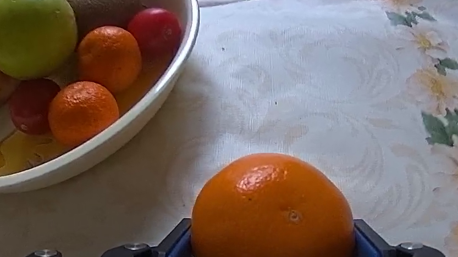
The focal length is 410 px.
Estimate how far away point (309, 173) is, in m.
0.125
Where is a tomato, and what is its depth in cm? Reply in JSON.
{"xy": [31, 100], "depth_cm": 18.8}
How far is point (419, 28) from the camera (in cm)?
26.0
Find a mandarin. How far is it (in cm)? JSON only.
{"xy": [271, 227], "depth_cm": 11.2}
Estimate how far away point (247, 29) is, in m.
0.260
